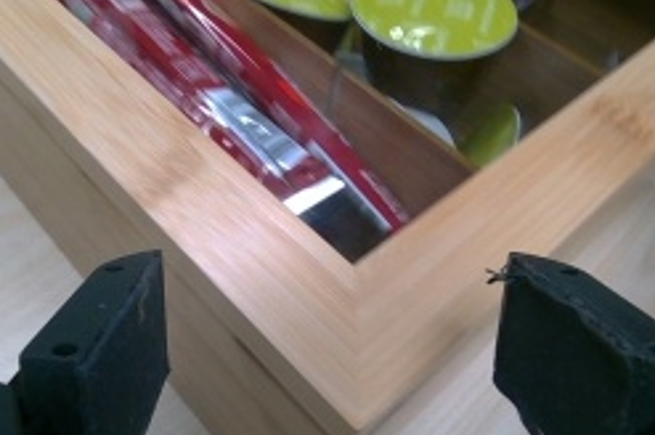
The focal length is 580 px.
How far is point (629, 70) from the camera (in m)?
0.162
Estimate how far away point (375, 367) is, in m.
0.104
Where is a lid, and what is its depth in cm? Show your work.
Position in the image: (433, 6)
Opposite edges: (354, 11), (515, 11)
Apparent span = 515 − 354 = 161 px
Physical span ≈ 5.2 cm
Distance from the camera = focal length × physical span / apparent span = 580 × 5.2 / 161 = 18.7 cm
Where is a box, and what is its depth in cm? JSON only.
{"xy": [311, 335], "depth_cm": 10.7}
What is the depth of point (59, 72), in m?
0.139
